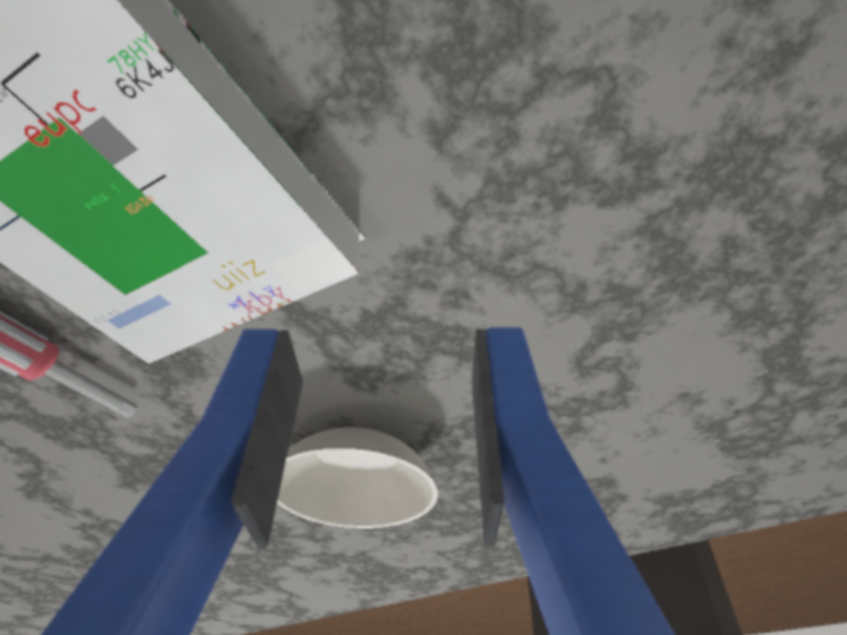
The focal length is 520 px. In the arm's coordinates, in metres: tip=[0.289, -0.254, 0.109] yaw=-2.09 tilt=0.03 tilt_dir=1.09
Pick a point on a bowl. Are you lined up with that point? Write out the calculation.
Bowl: pixel (356, 480)
Going straight down, the gripper lands at: (412, 101)
Offset right in the image ~ -0.053 m
Offset up in the image ~ -0.315 m
Image right, in the arm's axes = (cos(yaw), sin(yaw)) = (cos(-2.09), sin(-2.09)) = (-0.496, -0.868)
Image up, in the arm's axes = (-sin(yaw), cos(yaw)) = (0.868, -0.496)
Move = offset right * image right + offset up * image up = -0.053 * (-0.496, -0.868) + (-0.315) * (0.868, -0.496) = (-0.247, 0.202) m
Goal = tip + move = (0.289, -0.254) + (-0.247, 0.202) = (0.042, -0.052) m
Distance to move = sqrt((-0.247)**2 + 0.202**2) = 0.319 m
Lined up (within 0.02 m)? 0.319 >= 0.02, so no
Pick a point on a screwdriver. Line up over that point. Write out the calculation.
Screwdriver: pixel (19, 349)
Going straight down, the gripper lands at: (412, 101)
Offset right in the image ~ -0.228 m
Offset up in the image ~ -0.142 m
Image right, in the arm's axes = (cos(yaw), sin(yaw)) = (cos(-2.09), sin(-2.09)) = (-0.496, -0.868)
Image up, in the arm's axes = (-sin(yaw), cos(yaw)) = (0.868, -0.496)
Move = offset right * image right + offset up * image up = -0.228 * (-0.496, -0.868) + (-0.142) * (0.868, -0.496) = (-0.010, 0.268) m
Goal = tip + move = (0.289, -0.254) + (-0.010, 0.268) = (0.279, 0.014) m
Distance to move = sqrt((-0.010)**2 + 0.268**2) = 0.268 m
Lined up before the move (within 0.02 m)? 0.268 >= 0.02, so no
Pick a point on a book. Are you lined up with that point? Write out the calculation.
Book: pixel (107, 116)
Going straight down, the gripper lands at: (412, 101)
Offset right in the image ~ -0.111 m
Offset up in the image ~ 0.006 m, after correcting for the viewing angle (in raw pixels, the point is below the landing spot)
Image right, in the arm's axes = (cos(yaw), sin(yaw)) = (cos(-2.09), sin(-2.09)) = (-0.496, -0.868)
Image up, in the arm's axes = (-sin(yaw), cos(yaw)) = (0.868, -0.496)
Move = offset right * image right + offset up * image up = -0.111 * (-0.496, -0.868) + 0.006 * (0.868, -0.496) = (0.060, 0.093) m
Goal = tip + move = (0.289, -0.254) + (0.060, 0.093) = (0.349, -0.161) m
Distance to move = sqrt(0.060**2 + 0.093**2) = 0.111 m
Lined up (within 0.02 m)? 0.111 >= 0.02, so no
